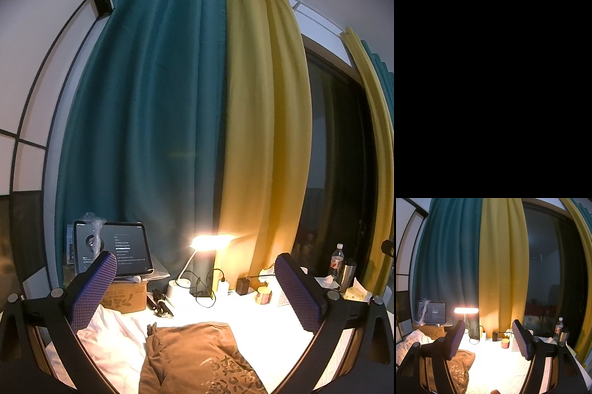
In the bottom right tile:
Depth-wise, which is further back, the point at <449, 232> or the point at <555, 241>? Answer in a sentence.
=> Out of the point at <449, 232> and the point at <555, 241>, the one further from the camera is the point at <555, 241>.
depth of the steel flask at <563, 336>
[millimetres] Answer in a sentence.
=> From the lens, the steel flask at <563, 336> is about 488 mm away.
How far does the camera sit from the point at <455, 276>? [millimetres] Answer in a sentence.
=> Looking through the camera, the point at <455, 276> is about 567 mm away.
In three-dimensional space, how far apart are the steel flask at <563, 336> and the small jar at <505, 343>? [millimetres] Answer in a sentence.
=> distance from the steel flask at <563, 336> to the small jar at <505, 343> is roughly 442 mm
Report the depth value at the small jar at <505, 343>. [millimetres] Answer in a sentence.
=> From the lens, the small jar at <505, 343> is about 597 mm away.
Depth reading at the point at <511, 309>? [millimetres] Answer in a sentence.
=> From where the picture was taken, the point at <511, 309> is about 644 mm away.
For this image, determine the depth of the point at <479, 239>. [millimetres] Answer in a sentence.
=> The point at <479, 239> is at a depth of 546 mm.
From this vantage point, how far off is the point at <488, 341>? [millimetres] Answer in a sentence.
=> The scene depth at the point at <488, 341> is 641 mm.
